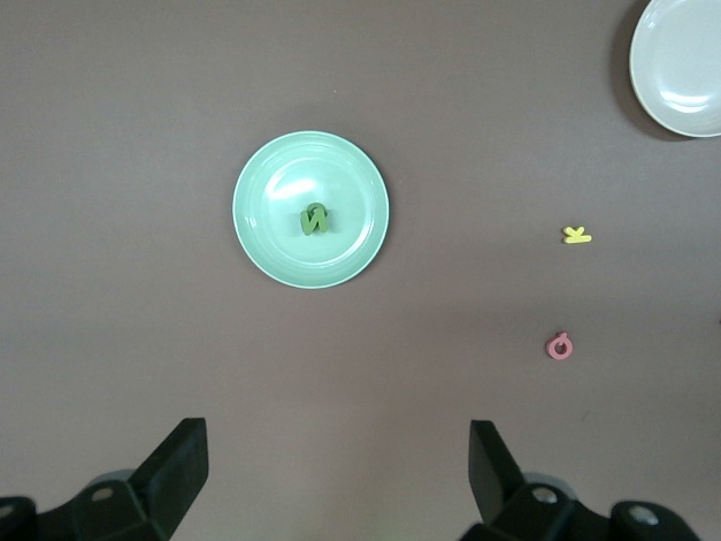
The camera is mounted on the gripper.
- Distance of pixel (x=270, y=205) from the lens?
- 59.2 cm
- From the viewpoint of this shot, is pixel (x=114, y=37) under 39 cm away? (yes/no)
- no
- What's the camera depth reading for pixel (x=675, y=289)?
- 60.7 cm
